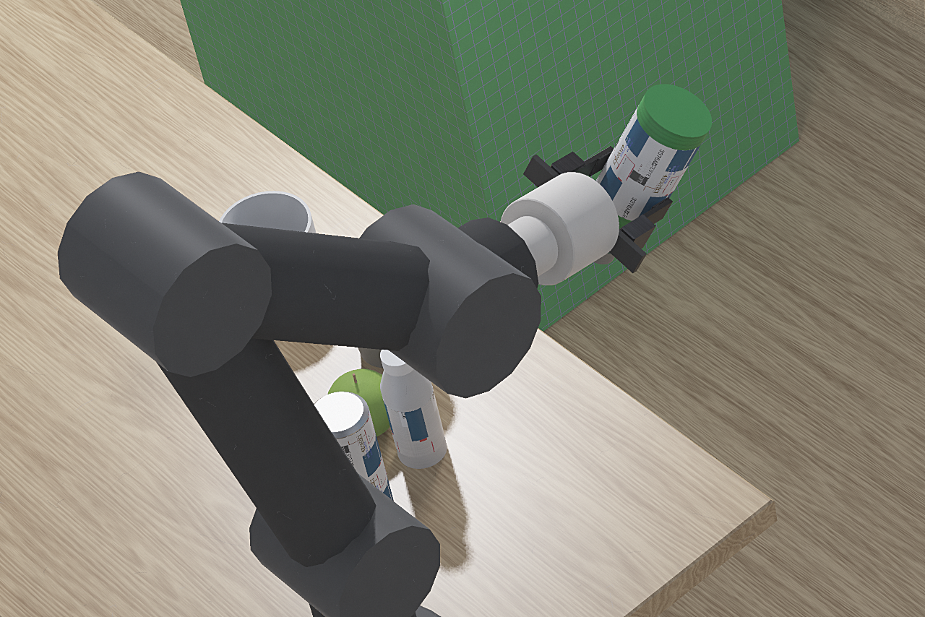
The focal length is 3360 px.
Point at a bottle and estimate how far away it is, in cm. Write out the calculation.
Pixel: (653, 152)
Edges: (618, 214), (689, 91)
Span in the image = sqrt((689 - 618)**2 + (214 - 91)**2) = 142 px
Actual span ~ 11.3 cm
Depth = focal length * actual span / span in the image = 3360 * 11.3 / 142 = 267.4 cm
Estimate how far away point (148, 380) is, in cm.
307.8
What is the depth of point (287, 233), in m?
2.404
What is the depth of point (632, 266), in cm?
261.8
